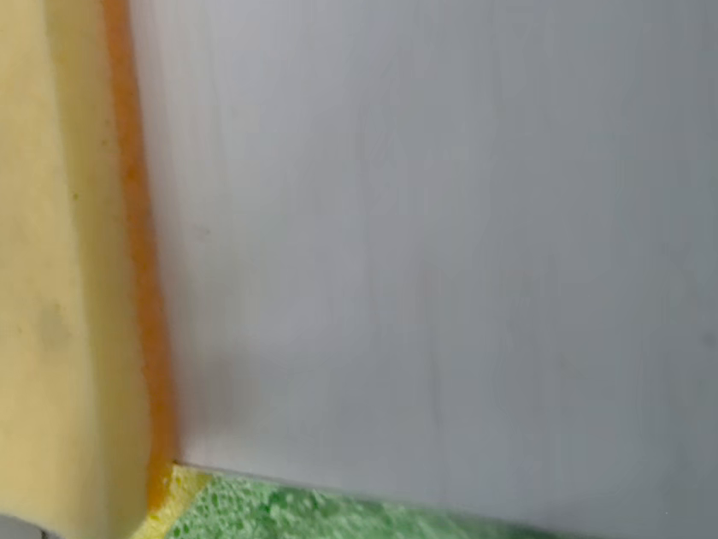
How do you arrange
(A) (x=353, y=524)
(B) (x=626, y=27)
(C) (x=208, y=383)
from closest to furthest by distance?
(B) (x=626, y=27)
(C) (x=208, y=383)
(A) (x=353, y=524)

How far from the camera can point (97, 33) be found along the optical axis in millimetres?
96

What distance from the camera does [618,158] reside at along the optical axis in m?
0.078

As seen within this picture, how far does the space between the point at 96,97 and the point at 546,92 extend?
69 mm

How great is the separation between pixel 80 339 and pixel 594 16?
0.083 m

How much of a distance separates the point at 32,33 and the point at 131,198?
3.1 centimetres

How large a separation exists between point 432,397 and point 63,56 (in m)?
0.078

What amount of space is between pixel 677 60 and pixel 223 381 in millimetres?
76

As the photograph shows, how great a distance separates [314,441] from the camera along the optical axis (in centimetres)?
9.7

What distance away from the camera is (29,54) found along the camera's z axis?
8.9 cm

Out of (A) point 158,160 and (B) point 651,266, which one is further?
(A) point 158,160

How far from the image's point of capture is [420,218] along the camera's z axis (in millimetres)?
87

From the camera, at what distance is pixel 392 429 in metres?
0.091

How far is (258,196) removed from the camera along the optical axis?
3.84 inches

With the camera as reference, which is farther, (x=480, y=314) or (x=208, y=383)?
(x=208, y=383)

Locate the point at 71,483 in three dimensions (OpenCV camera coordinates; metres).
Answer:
(-0.053, 0.038, 0.096)

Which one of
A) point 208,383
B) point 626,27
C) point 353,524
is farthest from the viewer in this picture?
point 353,524

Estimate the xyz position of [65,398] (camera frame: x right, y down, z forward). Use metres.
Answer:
(-0.053, 0.022, 0.094)

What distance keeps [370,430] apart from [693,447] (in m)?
0.038

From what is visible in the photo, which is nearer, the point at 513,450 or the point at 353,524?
the point at 513,450

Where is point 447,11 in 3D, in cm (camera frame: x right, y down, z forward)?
(1.0, -3.1, 8.3)

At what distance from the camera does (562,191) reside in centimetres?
8.0

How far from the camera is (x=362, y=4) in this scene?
87mm
